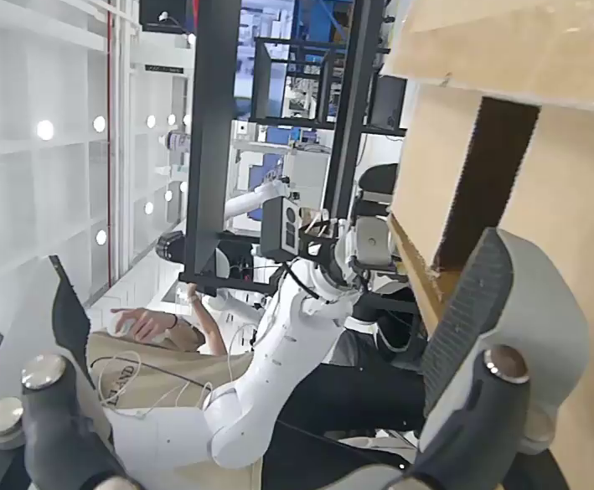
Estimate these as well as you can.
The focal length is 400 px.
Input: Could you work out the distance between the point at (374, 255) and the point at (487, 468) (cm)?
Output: My estimate is 37 centimetres.
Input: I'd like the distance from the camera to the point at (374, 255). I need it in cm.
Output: 43 centimetres from the camera.
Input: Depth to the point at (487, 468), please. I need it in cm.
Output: It's 7 centimetres away.
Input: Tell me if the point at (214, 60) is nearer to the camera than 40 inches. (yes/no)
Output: Yes
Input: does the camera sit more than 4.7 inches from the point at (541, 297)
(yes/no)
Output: No
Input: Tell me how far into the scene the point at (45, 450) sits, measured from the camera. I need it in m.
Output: 0.07 metres, roughly.
